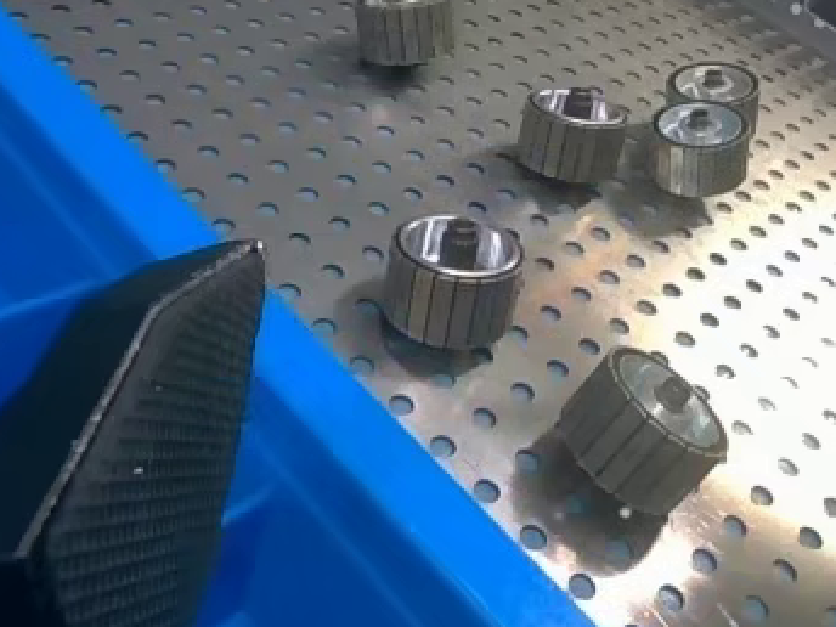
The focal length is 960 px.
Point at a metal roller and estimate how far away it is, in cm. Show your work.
Pixel: (453, 268)
Edge pixels: (387, 270), (516, 293)
Size in pixels = sqrt((516 - 387)^2 + (293 - 270)^2) = 131 px
True size: about 3.3 cm
Distance from the camera = focal length * true size / size in pixels = 960 * 3.3 / 131 = 24.2 cm
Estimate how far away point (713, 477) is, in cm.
24.3
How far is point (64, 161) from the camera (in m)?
0.176
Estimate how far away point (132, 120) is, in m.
0.282
